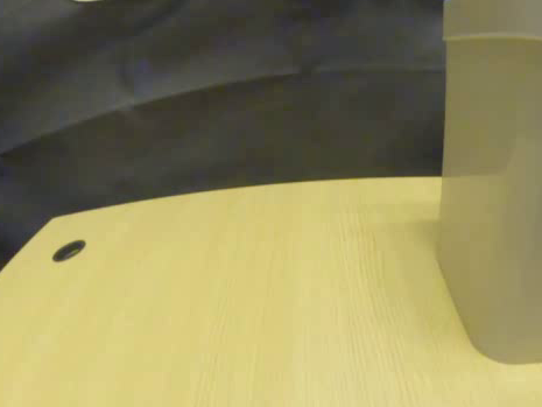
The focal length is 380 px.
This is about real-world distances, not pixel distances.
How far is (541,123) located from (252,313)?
0.272 m

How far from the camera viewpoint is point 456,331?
249 millimetres

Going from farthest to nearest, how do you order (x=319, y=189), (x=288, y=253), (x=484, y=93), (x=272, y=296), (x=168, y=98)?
(x=168, y=98), (x=319, y=189), (x=288, y=253), (x=272, y=296), (x=484, y=93)

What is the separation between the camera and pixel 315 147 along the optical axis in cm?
64.5

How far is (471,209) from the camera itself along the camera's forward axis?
9.26 inches

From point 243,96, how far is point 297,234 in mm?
325

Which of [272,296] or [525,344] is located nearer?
[525,344]

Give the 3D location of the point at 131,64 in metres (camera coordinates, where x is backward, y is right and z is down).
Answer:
(-0.593, -0.256, -0.291)

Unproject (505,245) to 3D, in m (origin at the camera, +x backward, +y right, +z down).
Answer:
(-0.184, 0.134, 0.022)

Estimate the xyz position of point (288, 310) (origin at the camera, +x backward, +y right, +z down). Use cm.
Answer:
(-30.7, 1.3, 10.3)

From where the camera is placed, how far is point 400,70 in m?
0.578

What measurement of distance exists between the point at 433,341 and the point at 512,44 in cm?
24.1

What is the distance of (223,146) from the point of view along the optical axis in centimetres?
65.3

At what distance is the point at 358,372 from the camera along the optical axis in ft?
0.757

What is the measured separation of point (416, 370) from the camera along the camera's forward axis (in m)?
0.222

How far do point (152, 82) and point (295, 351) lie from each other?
0.561 meters

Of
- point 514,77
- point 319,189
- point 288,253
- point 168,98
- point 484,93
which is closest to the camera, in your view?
point 514,77

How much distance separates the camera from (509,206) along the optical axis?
0.575 feet

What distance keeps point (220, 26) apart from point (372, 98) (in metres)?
0.296

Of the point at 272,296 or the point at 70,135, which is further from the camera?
the point at 70,135

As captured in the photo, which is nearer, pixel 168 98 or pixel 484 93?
pixel 484 93

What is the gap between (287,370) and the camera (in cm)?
24.4

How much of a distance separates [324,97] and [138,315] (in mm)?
473
